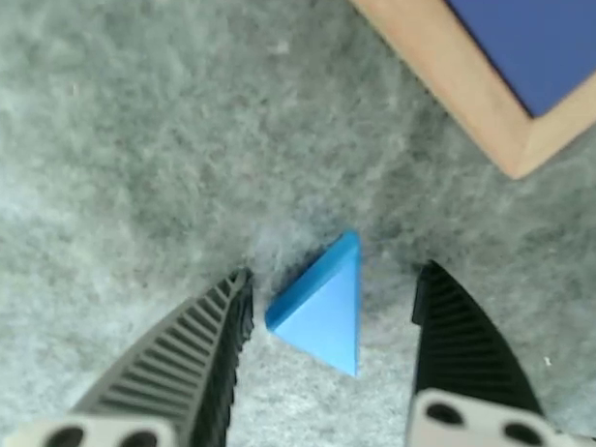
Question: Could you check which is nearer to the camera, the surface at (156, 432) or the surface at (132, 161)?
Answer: surface at (156, 432)

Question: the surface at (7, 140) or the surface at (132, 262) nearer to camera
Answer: surface at (7, 140)

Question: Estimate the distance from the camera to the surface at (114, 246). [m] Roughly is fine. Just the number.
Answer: 0.11

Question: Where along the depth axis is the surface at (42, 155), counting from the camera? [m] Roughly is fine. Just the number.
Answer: 0.09

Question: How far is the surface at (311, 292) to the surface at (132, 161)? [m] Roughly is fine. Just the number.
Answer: 0.05

